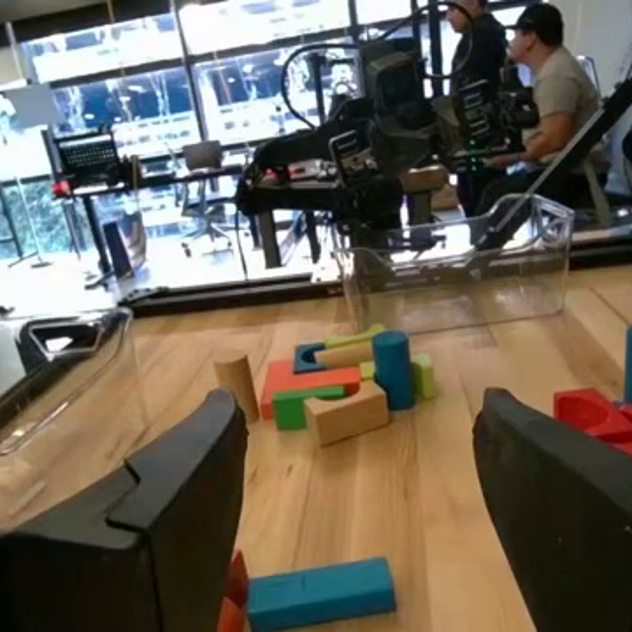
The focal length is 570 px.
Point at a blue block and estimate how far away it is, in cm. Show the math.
Position in the image: (344, 590)
Edge pixels: (248, 607), (392, 583)
Span in pixels = √((392 - 248)² + (607 - 583)²) = 146 px
True span ≈ 7.1 cm
Depth = focal length · true span / span in pixels = 570 · 7.1 / 146 = 27.7 cm
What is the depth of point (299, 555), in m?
0.31
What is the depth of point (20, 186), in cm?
326.7
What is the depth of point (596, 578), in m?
0.07
